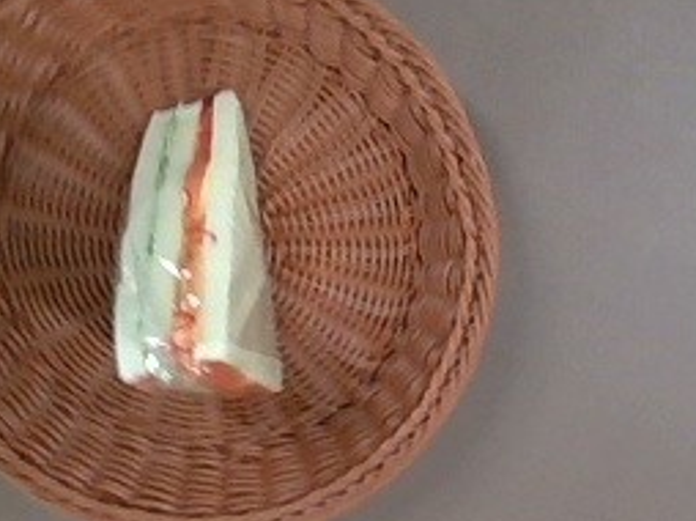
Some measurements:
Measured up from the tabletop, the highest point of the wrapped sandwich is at 0.127 metres.
